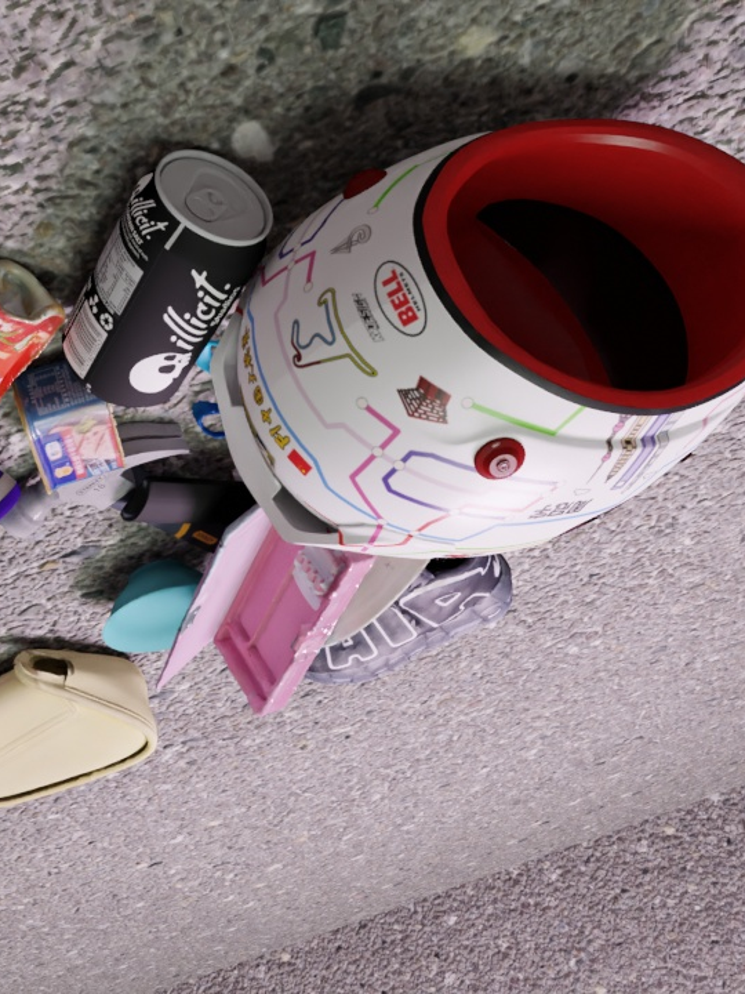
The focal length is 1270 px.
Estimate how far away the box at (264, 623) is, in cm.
102.1
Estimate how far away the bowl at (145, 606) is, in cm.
111.4
